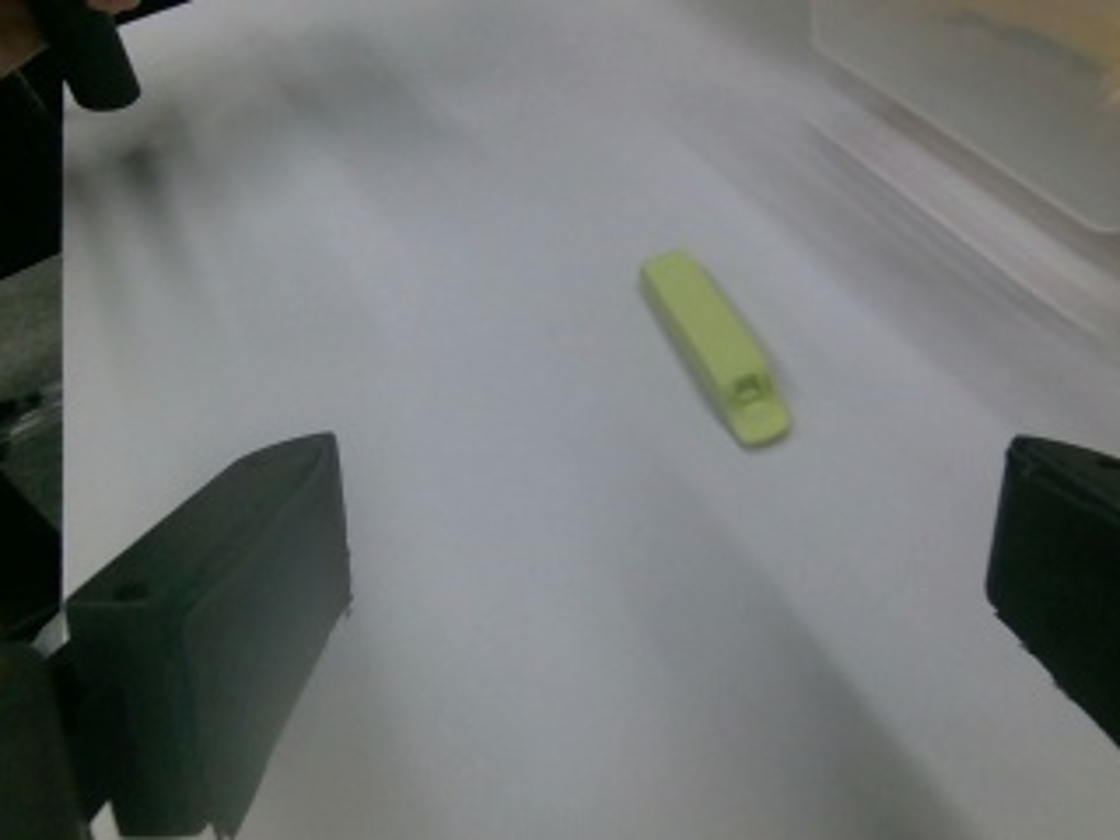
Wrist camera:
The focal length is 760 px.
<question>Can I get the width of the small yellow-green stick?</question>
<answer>That'd be about 2 centimeters.</answer>
